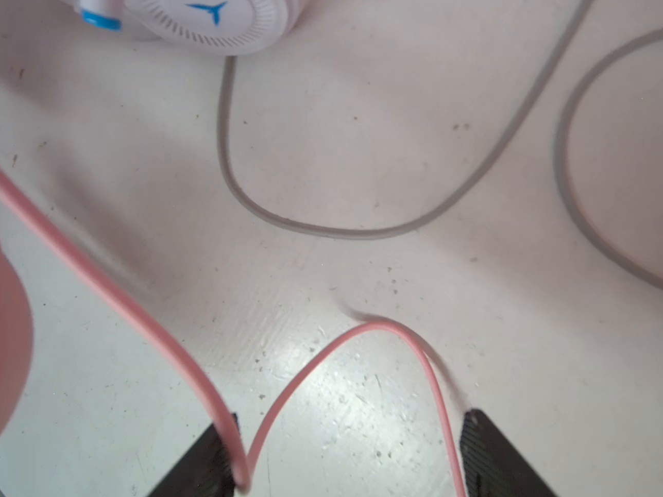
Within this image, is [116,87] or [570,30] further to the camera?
[116,87]

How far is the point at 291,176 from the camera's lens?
20.4cm

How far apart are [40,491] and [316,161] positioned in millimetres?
332

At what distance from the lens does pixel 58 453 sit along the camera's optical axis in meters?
0.29

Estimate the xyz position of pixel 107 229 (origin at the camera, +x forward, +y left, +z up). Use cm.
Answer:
(25.7, 15.9, 1.3)

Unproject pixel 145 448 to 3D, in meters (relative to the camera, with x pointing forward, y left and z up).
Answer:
(0.255, 0.128, -0.130)

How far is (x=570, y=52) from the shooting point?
5.92 inches

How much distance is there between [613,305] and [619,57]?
104 millimetres

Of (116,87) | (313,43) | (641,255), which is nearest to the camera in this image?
(641,255)

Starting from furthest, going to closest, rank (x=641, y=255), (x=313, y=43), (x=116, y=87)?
(x=116, y=87) → (x=313, y=43) → (x=641, y=255)

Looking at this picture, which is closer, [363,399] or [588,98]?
[588,98]

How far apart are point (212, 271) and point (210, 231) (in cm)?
2.4

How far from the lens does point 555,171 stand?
0.15 m

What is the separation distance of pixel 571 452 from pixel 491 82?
17.0cm

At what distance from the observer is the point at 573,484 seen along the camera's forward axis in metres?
0.16

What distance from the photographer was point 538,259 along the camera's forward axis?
160mm

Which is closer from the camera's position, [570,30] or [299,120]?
[570,30]

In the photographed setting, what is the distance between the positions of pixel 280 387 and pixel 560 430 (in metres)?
0.15

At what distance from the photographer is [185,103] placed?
228 mm

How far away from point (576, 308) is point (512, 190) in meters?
0.06

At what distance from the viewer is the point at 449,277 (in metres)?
0.17

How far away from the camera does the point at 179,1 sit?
0.501 feet

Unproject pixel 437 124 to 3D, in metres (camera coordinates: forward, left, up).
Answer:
(0.173, -0.054, 0.060)
